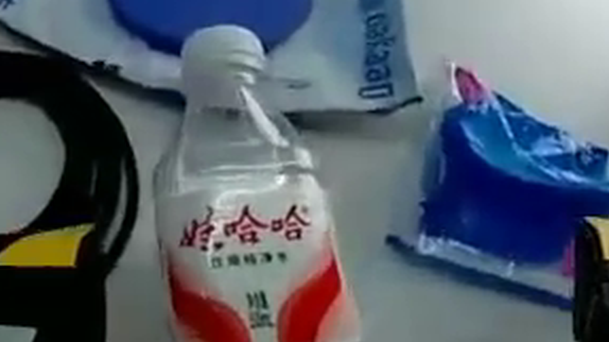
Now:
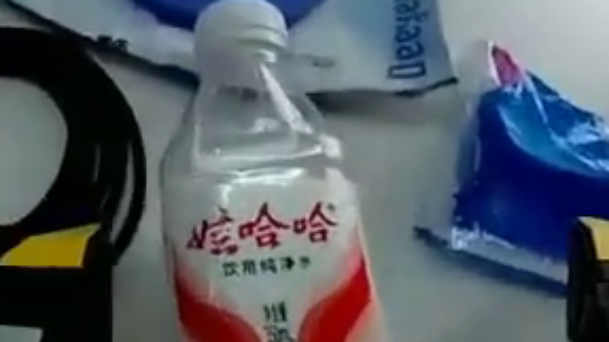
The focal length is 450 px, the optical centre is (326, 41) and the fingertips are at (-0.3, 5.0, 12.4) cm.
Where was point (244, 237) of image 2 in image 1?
[229, 235]
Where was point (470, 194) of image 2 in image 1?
[436, 203]
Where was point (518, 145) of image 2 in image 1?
[482, 158]
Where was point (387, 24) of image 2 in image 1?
[358, 48]
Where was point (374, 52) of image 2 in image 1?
[346, 74]
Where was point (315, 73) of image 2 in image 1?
[290, 94]
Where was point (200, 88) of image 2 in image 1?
[187, 108]
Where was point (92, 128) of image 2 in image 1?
[88, 146]
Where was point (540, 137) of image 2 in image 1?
[504, 150]
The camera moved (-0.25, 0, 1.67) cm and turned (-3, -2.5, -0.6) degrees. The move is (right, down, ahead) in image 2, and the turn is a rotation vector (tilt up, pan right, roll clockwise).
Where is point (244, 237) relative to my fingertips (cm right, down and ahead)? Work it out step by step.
Match in image 1: (229, 235)
Lens distortion: too large to triangulate
Estimated depth ≈ 9.4 cm
Right of the camera ≈ -1.9 cm
Down from the camera ≈ 4.4 cm
Offset = (right, down, depth) - fingertips = (-1.9, 4.4, 9.4) - (-0.3, 5.0, 12.4) = (-1.6, -0.6, -3.0) cm
Between the fingers? maybe
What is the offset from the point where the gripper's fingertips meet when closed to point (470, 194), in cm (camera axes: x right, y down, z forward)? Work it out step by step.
Match in image 1: (436, 203)
Lens distortion: too large to triangulate
Estimated depth ≈ 16.3 cm
Right of the camera ≈ 5.6 cm
Down from the camera ≈ 6.0 cm
Offset = (right, down, depth) - fingertips = (5.6, 6.0, 16.3) - (-0.3, 5.0, 12.4) = (5.9, 1.0, 3.9) cm
Between the fingers? no
